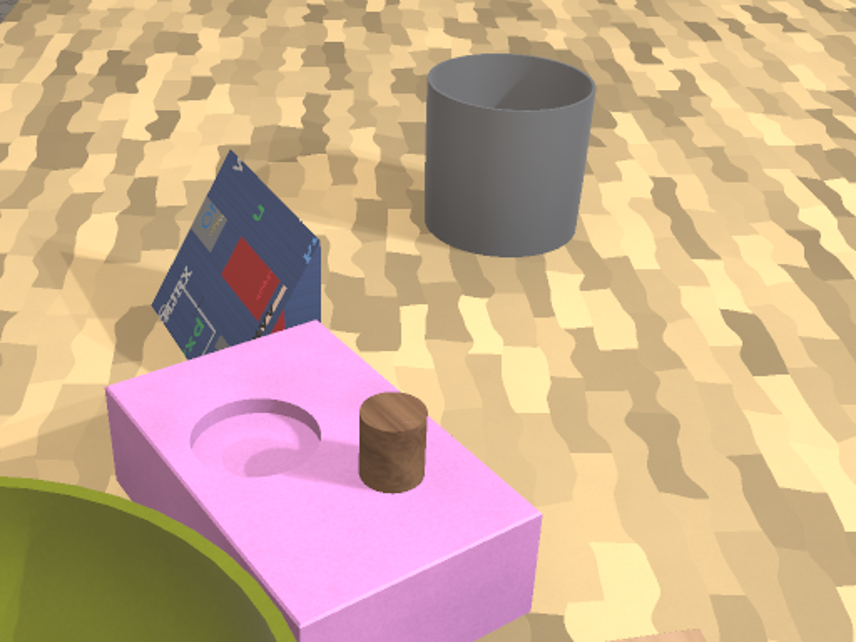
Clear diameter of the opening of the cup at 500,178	5.2 cm
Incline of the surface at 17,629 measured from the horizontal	55°
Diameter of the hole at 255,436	2.8 cm
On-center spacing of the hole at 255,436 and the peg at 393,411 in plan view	3.1 cm
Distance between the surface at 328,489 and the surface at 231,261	10.1 cm
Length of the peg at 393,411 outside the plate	1.5 cm
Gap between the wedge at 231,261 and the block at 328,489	0.6 cm
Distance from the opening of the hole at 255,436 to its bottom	0.4 cm
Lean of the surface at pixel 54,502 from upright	2°
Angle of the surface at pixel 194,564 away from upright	2°
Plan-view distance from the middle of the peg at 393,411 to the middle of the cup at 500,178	17.5 cm
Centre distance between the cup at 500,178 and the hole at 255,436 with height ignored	17.3 cm
